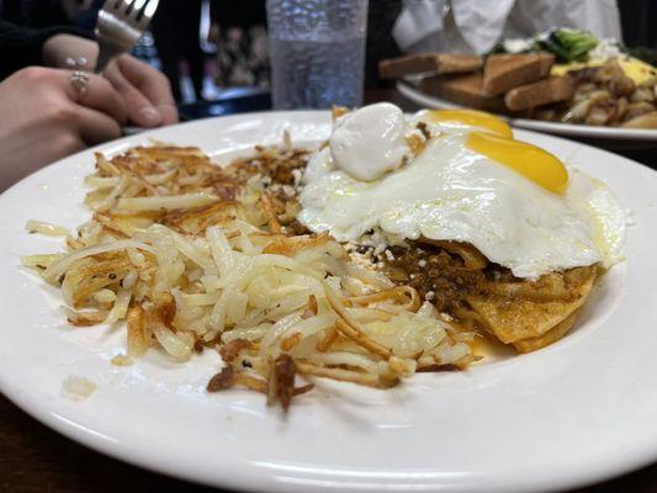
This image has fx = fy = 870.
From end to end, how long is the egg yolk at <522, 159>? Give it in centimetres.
4.0cm.
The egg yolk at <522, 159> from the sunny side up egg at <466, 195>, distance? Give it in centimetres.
3.0cm.
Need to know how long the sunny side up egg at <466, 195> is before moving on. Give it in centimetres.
11.7cm.
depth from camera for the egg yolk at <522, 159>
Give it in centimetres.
31.9cm.
